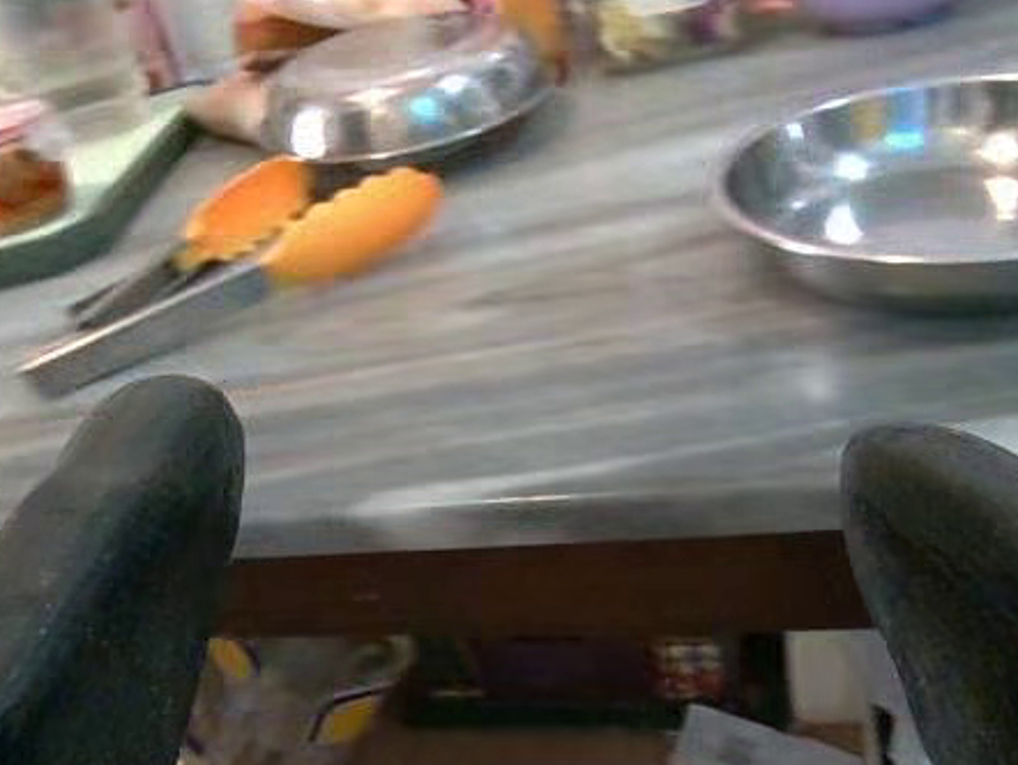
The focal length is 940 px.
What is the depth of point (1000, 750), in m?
0.074
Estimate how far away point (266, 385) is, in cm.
35.8
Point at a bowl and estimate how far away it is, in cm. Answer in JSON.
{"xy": [406, 88], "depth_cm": 50.7}
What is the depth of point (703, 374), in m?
0.300
